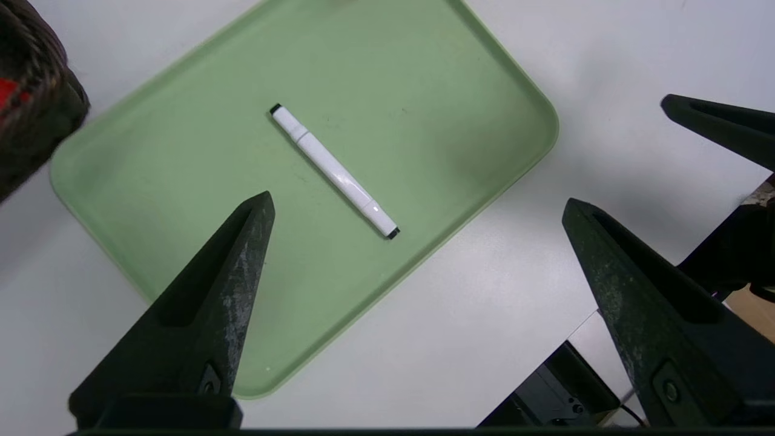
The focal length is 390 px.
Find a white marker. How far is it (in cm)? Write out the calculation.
Pixel: (305, 140)
Edge pixels: (274, 106), (395, 236)
Apparent span = √((395 - 274)² + (236 - 106)²) = 178 px
Real span ≈ 15.1 cm
Distance = focal length · real span / apparent span = 390 · 15.1 / 178 = 33.1 cm
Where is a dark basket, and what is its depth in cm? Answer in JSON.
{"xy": [44, 109], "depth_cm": 24.3}
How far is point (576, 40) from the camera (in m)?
0.38
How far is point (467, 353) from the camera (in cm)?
34.5
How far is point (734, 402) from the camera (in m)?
0.06
